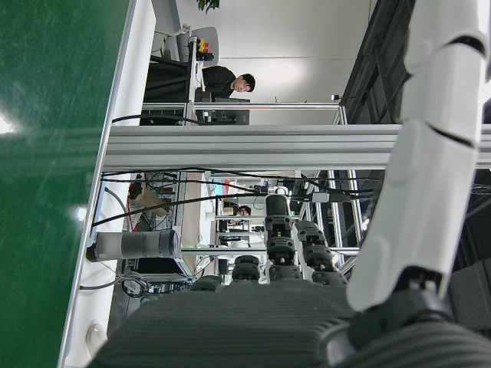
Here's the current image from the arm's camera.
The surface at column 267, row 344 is 5.5 inches above the tabletop.
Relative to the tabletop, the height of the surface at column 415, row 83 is 6.8 inches.
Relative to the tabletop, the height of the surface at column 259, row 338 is 5.4 inches.
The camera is 5.3 inches above the tabletop.
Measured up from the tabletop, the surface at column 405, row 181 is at 6.6 inches.
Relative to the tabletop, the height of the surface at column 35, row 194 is 0.0 inches.
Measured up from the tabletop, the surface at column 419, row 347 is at 6.5 inches.
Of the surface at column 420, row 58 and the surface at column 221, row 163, the surface at column 221, row 163 is lower.
